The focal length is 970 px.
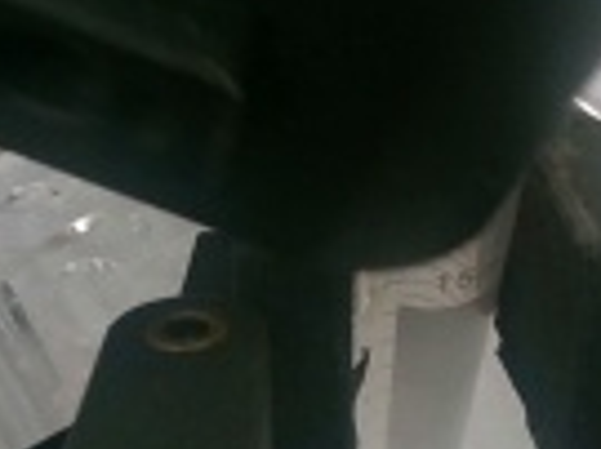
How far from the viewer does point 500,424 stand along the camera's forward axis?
0.20 metres

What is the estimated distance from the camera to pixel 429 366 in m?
0.10

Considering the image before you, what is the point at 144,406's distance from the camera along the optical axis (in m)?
0.06

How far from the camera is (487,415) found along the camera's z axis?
0.20 meters

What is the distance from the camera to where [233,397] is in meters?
0.07
